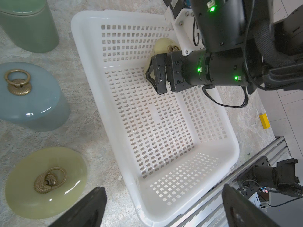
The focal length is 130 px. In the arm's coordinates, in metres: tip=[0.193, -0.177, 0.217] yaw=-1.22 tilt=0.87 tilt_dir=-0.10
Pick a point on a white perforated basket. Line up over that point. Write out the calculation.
White perforated basket: at (82, 49)
Going straight down, the gripper lands at: (133, 174)
Error right in the image: about -0.090 m
Error up in the image: about 0.170 m
Image right, in the arm's axes = (cos(yaw), sin(yaw)) = (cos(-1.22), sin(-1.22)) = (0.344, -0.939)
Image up, in the arm's axes = (-sin(yaw), cos(yaw)) = (0.939, 0.344)
Move = error right * image right + error up * image up = -0.090 * (0.344, -0.939) + 0.170 * (0.939, 0.344) = (0.129, 0.143) m
Target = tip + move = (0.193, -0.177) + (0.129, 0.143) = (0.322, -0.034) m
Distance to move = sqrt(0.129^2 + 0.143^2) = 0.193 m
Already lined up (within 0.02 m)? 0.193 >= 0.02, so no
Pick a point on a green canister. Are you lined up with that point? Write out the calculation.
Green canister: at (27, 29)
Going straight down, the gripper lands at: (133, 174)
Error right in the image: about -0.176 m
Error up in the image: about 0.209 m
Image right, in the arm's axes = (cos(yaw), sin(yaw)) = (cos(-1.22), sin(-1.22)) = (0.344, -0.939)
Image up, in the arm's axes = (-sin(yaw), cos(yaw)) = (0.939, 0.344)
Move = error right * image right + error up * image up = -0.176 * (0.344, -0.939) + 0.209 * (0.939, 0.344) = (0.136, 0.237) m
Target = tip + move = (0.193, -0.177) + (0.136, 0.237) = (0.329, 0.060) m
Distance to move = sqrt(0.136^2 + 0.237^2) = 0.273 m
Lined up (within 0.02 m)? 0.273 >= 0.02, so no
